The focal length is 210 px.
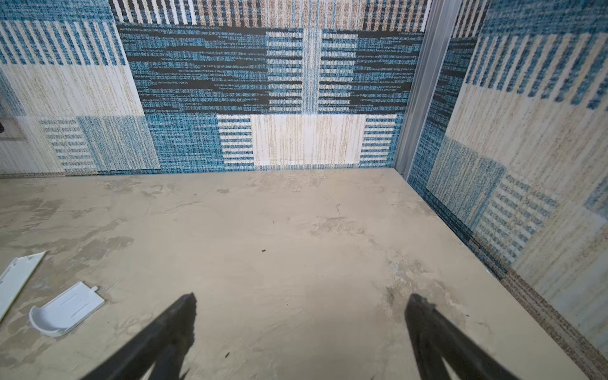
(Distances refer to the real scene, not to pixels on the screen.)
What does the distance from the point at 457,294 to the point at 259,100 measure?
1.437 feet

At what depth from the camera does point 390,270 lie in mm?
270

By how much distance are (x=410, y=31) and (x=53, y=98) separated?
0.69 metres

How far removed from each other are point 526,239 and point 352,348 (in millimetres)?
260

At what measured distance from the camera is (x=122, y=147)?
0.46m

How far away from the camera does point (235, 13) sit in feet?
1.23

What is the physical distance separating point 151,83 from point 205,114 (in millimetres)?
106

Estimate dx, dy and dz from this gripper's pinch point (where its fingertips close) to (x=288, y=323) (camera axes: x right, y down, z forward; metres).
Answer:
(-0.011, 0.078, 0.122)

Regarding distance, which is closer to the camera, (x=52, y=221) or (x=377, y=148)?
(x=52, y=221)

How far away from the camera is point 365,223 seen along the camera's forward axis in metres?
0.34

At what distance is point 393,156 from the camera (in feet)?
1.73

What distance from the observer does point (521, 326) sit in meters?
0.22

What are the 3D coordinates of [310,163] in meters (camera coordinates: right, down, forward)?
(0.025, -0.054, 0.520)

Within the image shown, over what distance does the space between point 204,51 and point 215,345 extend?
1.421 ft

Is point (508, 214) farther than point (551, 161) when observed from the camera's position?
Yes

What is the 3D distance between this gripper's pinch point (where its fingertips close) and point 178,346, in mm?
49

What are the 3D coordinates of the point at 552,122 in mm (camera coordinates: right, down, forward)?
(286, -69, 243)

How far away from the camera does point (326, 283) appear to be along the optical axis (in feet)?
0.83

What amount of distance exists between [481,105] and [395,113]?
6.67 inches

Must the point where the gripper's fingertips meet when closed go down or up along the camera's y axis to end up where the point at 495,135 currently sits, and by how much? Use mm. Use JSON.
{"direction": "up", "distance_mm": 121}

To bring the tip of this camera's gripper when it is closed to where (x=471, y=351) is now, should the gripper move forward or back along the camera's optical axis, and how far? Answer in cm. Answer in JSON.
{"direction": "back", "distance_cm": 3.0}

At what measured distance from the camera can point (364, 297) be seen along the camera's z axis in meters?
0.24

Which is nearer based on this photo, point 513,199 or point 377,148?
point 513,199

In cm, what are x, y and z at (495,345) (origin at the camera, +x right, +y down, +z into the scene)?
(18.7, 14.2, 20.5)

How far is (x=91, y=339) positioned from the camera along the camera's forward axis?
199 mm

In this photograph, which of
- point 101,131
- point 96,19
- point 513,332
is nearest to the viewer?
point 513,332

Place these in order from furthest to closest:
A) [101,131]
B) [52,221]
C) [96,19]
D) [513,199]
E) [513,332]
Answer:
[101,131] > [96,19] > [52,221] > [513,199] > [513,332]
